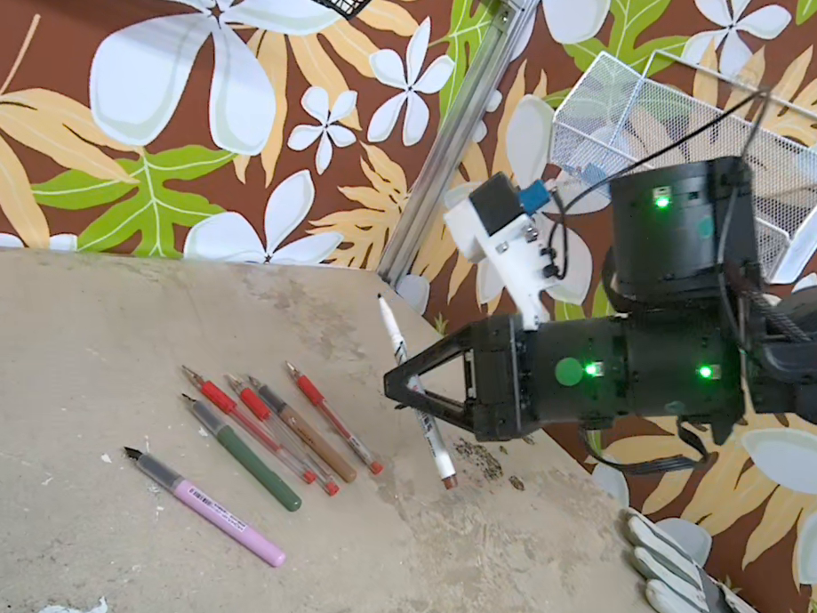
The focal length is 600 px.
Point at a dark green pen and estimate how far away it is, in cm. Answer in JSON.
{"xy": [210, 419], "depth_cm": 44.4}
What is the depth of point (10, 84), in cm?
45.7
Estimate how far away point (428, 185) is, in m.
0.87
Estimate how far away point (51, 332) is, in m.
0.44
